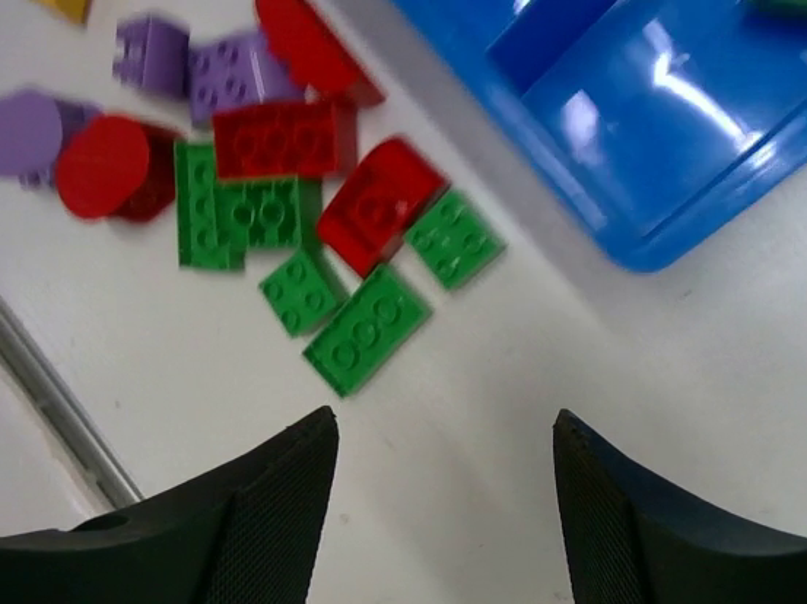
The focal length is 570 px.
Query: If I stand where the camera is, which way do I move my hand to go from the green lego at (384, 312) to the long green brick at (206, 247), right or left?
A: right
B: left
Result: B
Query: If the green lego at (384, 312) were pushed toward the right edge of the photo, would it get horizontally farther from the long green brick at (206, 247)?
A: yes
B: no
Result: A
